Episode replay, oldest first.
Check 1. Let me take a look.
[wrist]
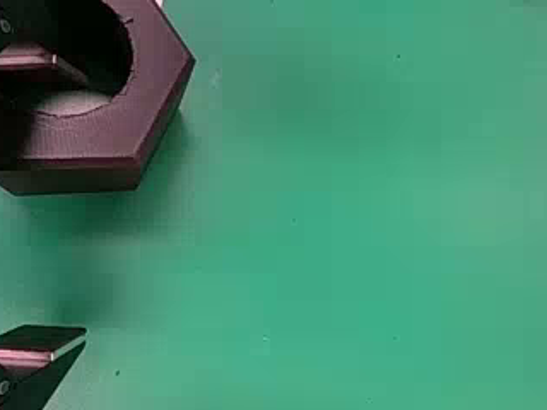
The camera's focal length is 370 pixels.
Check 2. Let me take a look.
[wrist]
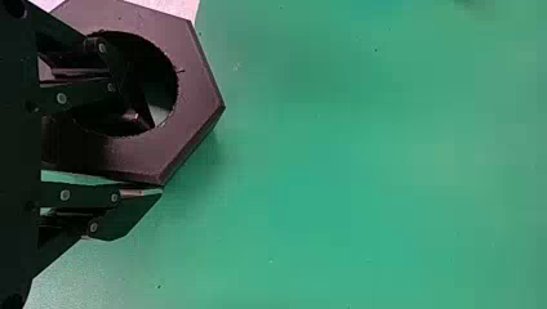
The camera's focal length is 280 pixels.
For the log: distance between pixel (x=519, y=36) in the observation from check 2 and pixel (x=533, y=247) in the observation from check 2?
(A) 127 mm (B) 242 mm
B

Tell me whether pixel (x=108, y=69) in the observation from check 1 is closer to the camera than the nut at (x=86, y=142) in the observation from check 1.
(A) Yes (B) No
B

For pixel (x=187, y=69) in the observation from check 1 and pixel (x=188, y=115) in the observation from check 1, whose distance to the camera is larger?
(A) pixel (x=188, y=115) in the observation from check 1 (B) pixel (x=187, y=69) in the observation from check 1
A

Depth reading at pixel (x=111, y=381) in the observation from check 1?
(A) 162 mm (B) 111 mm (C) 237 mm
A

